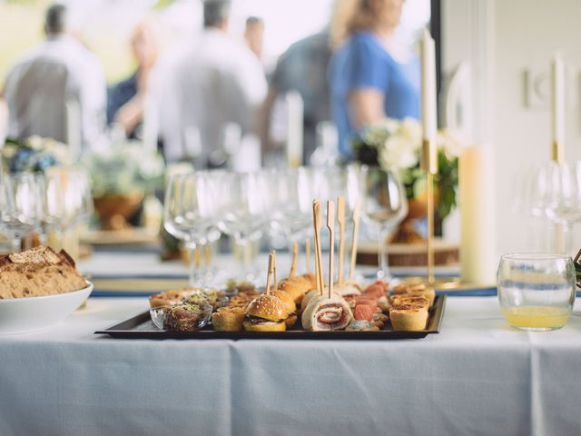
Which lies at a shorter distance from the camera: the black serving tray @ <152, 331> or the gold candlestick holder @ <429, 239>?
The black serving tray
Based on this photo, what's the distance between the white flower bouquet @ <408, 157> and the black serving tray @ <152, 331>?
94 cm
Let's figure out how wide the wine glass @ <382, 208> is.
7 cm
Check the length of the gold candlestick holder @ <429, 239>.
23 cm
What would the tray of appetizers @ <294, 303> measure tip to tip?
43 cm
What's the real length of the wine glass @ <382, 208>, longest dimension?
18 cm
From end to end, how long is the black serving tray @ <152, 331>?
43 cm
